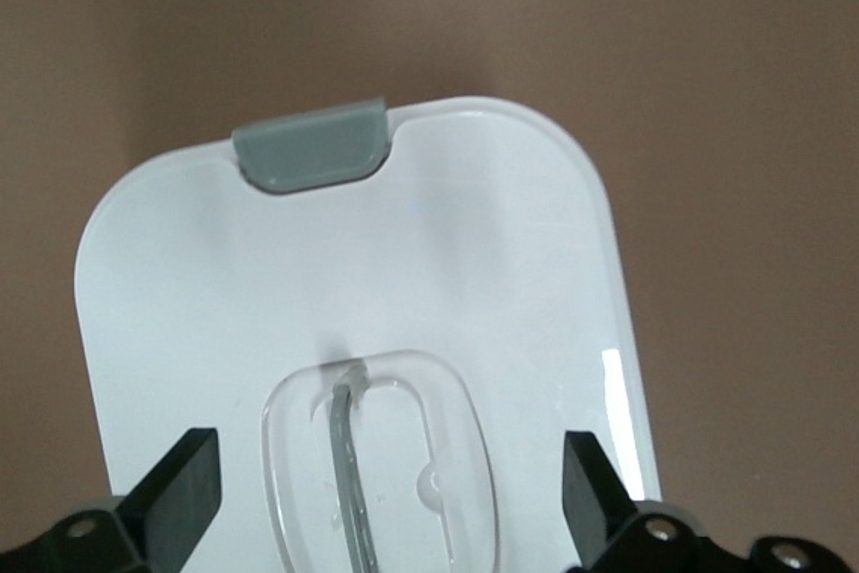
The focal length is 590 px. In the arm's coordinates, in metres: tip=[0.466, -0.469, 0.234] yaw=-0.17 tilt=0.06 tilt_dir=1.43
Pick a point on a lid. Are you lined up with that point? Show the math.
Lid: pixel (390, 321)
Where the gripper would land: (404, 383)
Gap right in the picture ~ -0.006 m
Gap up in the picture ~ 0.026 m
Picture right, in the arm's axes = (cos(yaw), sin(yaw)) = (cos(-0.17), sin(-0.17)) = (0.986, -0.169)
Picture up, in the arm's axes = (-sin(yaw), cos(yaw)) = (0.169, 0.986)
Move = gap right * picture right + gap up * picture up = -0.006 * (0.986, -0.169) + 0.026 * (0.169, 0.986) = (-0.002, 0.027) m
Target = tip + move = (0.466, -0.469) + (-0.002, 0.027) = (0.464, -0.442) m
Distance to move = sqrt((-0.002)**2 + 0.027**2) = 0.027 m
Lined up (within 0.02 m)? 0.027 >= 0.02, so no
